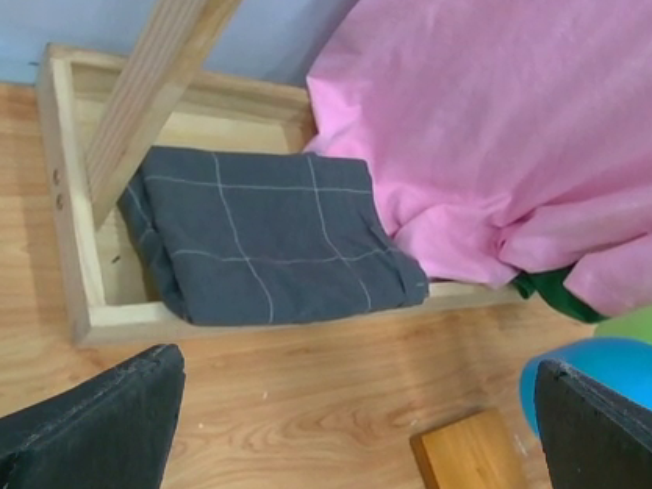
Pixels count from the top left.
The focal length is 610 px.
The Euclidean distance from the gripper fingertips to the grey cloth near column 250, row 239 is 39 centimetres.
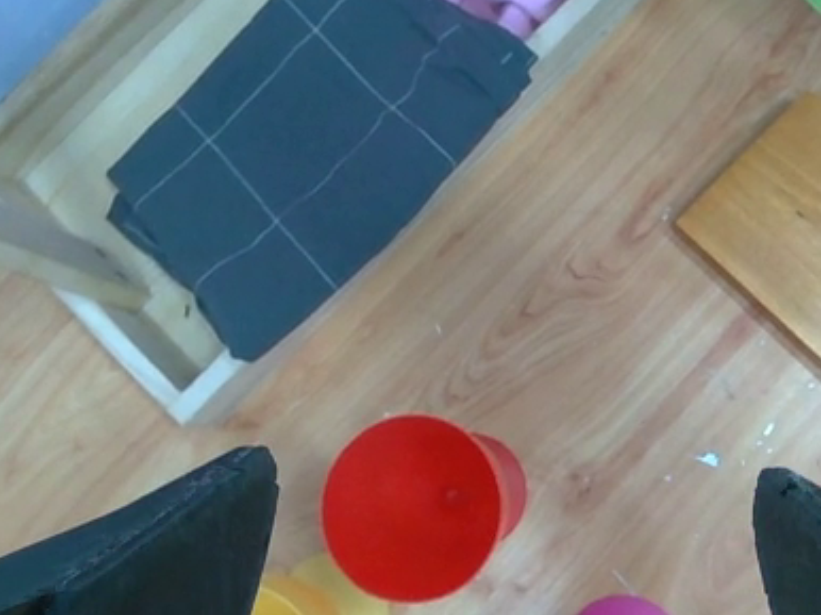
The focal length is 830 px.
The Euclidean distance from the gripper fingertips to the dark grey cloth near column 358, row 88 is 42 centimetres.
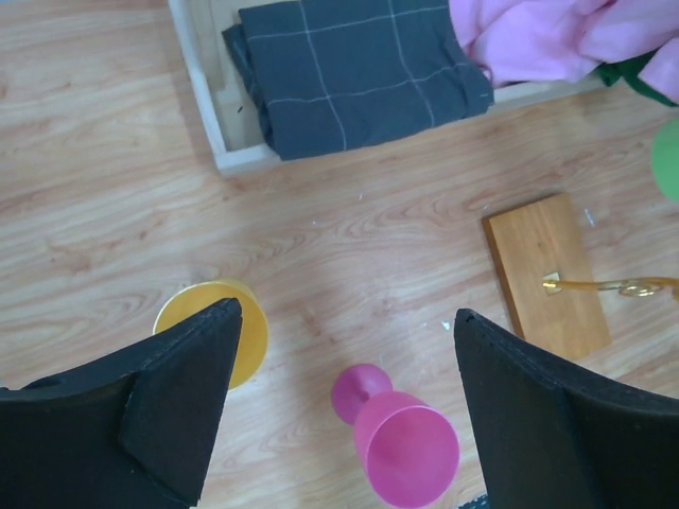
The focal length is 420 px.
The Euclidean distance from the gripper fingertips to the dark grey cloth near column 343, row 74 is 36 centimetres.
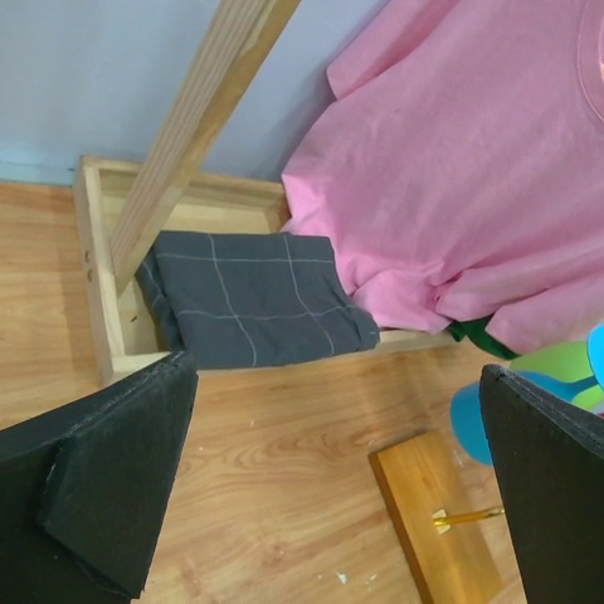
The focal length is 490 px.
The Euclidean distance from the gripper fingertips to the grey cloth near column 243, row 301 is 41 centimetres.
